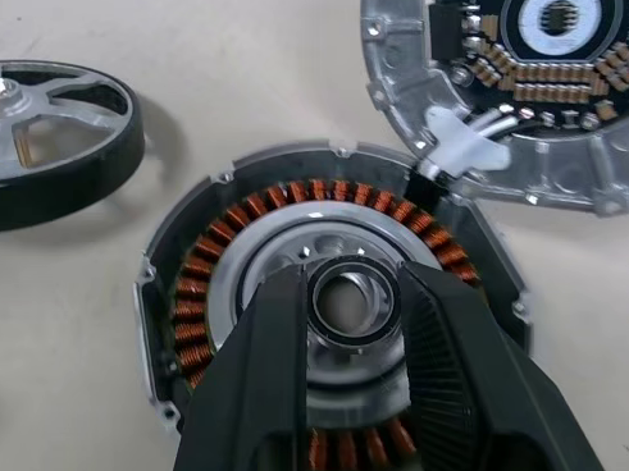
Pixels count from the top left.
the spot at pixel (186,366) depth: 12 cm
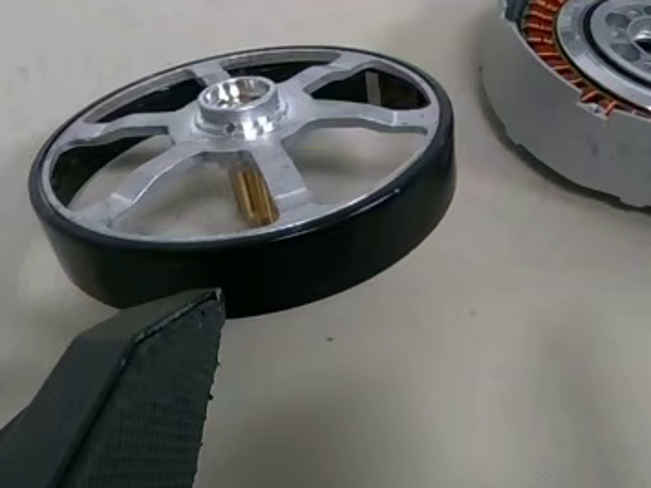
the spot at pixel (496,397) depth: 14 cm
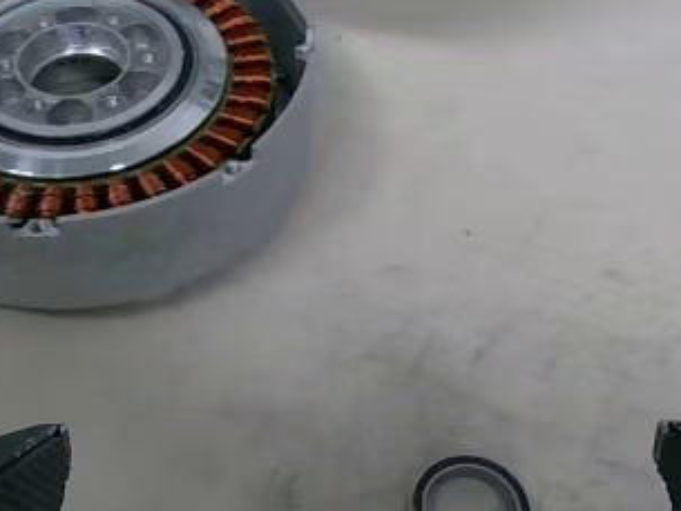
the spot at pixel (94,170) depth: 16 cm
